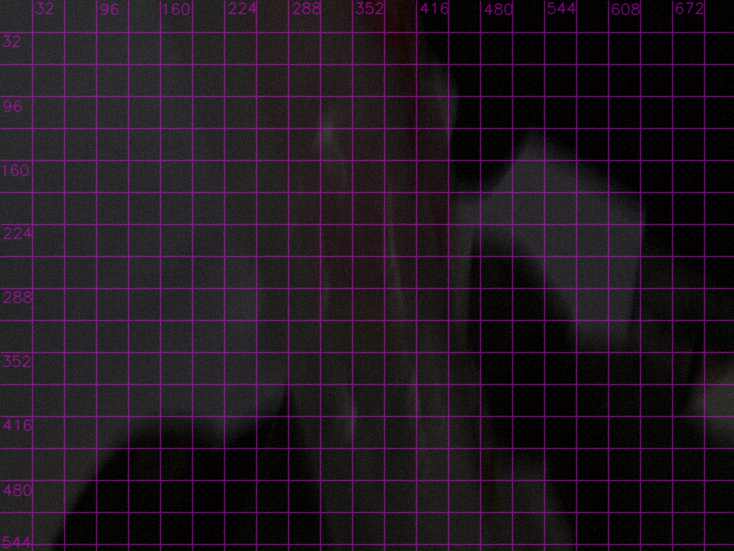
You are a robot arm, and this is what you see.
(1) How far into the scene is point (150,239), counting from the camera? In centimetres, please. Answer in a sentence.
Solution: It's about 28.4 cm away.
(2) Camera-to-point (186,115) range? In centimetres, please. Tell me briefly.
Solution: Around 34.4 cm.
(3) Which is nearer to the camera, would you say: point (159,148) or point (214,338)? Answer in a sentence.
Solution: The closer one is point (214,338).
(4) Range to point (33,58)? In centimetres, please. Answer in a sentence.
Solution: The depth is 32.5 cm.
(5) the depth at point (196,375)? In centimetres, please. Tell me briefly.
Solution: 25.2 cm.
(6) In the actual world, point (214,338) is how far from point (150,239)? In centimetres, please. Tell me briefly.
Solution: About 7.0 cm.
